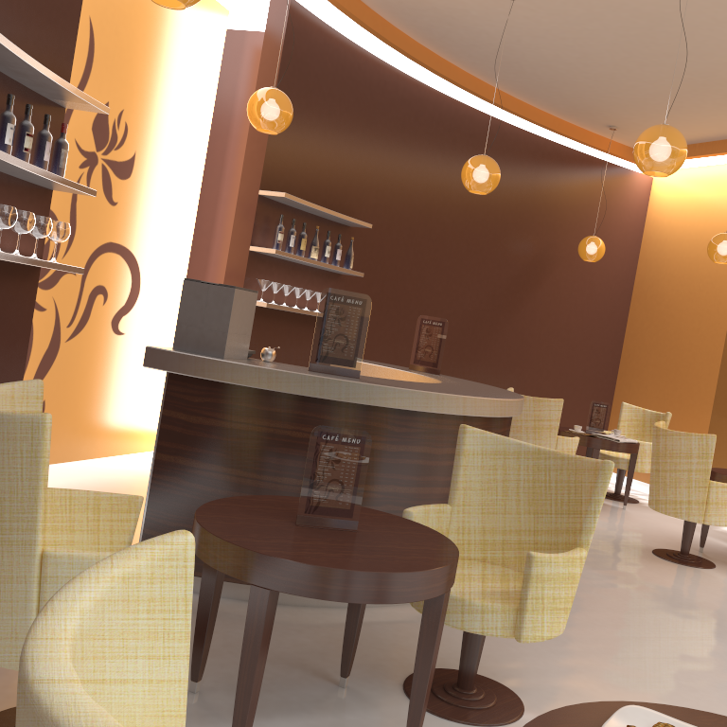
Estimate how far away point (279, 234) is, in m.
6.684
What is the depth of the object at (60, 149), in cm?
433.7
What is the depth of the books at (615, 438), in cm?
822.2
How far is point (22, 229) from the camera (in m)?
4.037
